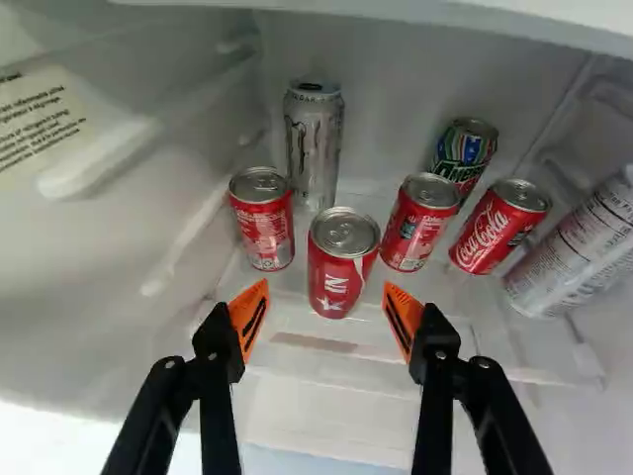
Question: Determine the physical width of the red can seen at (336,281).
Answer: 5.1 cm.

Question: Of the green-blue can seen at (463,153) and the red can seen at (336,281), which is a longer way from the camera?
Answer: The green-blue can.

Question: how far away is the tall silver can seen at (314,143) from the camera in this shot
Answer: 25.4 cm.

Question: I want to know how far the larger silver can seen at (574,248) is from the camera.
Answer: 19.2 cm.

